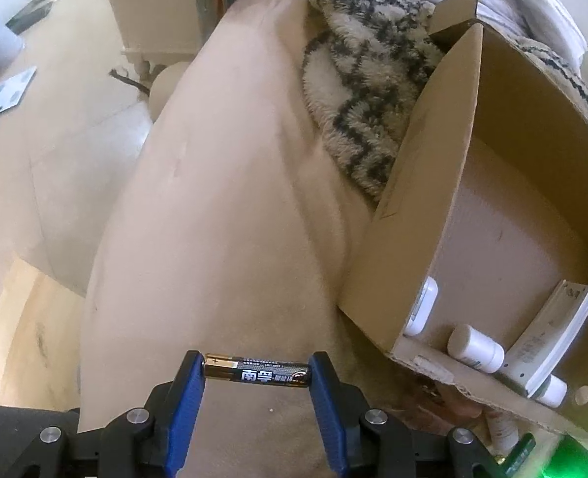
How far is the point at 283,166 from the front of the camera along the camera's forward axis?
0.732 feet

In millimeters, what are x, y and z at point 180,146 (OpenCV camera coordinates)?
(-89, -77, 225)

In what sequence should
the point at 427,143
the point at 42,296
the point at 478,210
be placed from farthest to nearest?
1. the point at 42,296
2. the point at 478,210
3. the point at 427,143

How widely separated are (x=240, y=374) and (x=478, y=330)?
0.655 feet

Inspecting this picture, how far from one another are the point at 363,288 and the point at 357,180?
0.094 m

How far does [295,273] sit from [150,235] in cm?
10.3

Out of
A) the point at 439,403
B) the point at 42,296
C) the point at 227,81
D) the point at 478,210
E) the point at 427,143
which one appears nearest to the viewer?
the point at 427,143

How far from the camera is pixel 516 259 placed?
0.700ft

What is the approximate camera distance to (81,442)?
2.14 inches

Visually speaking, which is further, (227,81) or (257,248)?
(227,81)

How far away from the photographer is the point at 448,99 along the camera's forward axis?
0.453ft

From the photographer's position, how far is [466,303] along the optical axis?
207mm

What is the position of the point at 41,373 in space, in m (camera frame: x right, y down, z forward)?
(-0.495, 0.251, 0.397)

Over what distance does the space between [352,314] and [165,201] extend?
15.0 cm

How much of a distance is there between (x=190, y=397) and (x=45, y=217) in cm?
85.1

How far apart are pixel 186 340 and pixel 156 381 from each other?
0.033m

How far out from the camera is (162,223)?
0.197 meters

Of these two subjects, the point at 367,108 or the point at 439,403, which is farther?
the point at 367,108

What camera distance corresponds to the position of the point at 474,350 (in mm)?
182

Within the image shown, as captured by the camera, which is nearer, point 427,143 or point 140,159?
point 427,143

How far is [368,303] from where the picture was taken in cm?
14.4

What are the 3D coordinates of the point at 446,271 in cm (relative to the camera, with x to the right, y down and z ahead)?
(11.6, 2.1, 20.8)

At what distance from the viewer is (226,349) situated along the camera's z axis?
173 mm
